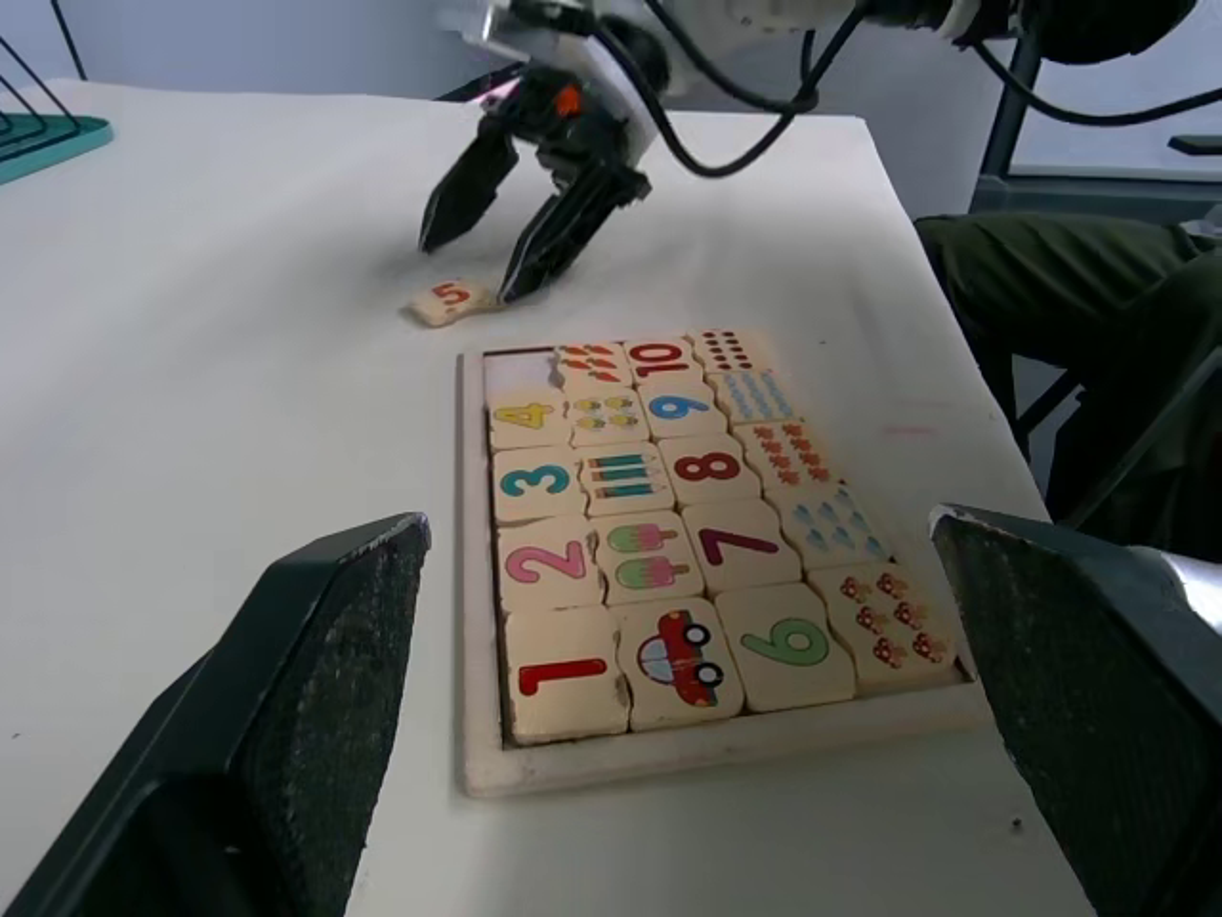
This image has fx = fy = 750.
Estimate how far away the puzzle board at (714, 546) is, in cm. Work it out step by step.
Actual size: about 12.4 cm
Edges: (463, 577), (882, 526)
Apparent size = sqrt((882 - 463)^2 + (577 - 526)^2) = 422 px
Distance from the camera = focal length * actual size / apparent size = 750 * 12.4 / 422 = 22.0 cm
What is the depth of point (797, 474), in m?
0.244
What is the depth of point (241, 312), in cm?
33.8
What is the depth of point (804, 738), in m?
0.170
